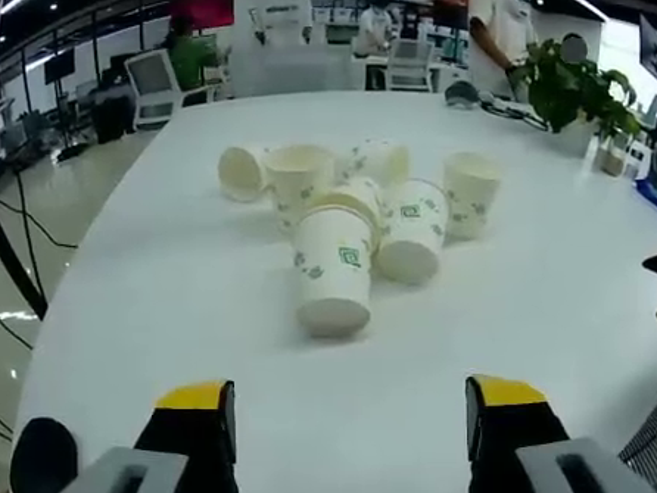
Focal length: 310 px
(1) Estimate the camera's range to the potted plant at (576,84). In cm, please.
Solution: About 50.9 centimetres.
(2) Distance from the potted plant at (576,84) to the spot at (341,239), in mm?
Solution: Around 768 millimetres.
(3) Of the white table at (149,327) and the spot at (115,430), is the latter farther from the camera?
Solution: no
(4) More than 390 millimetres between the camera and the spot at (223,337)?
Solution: no
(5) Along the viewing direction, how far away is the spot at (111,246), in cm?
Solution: I'd say 33.1 centimetres.
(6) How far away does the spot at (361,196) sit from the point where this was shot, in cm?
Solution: Approximately 27.7 centimetres.
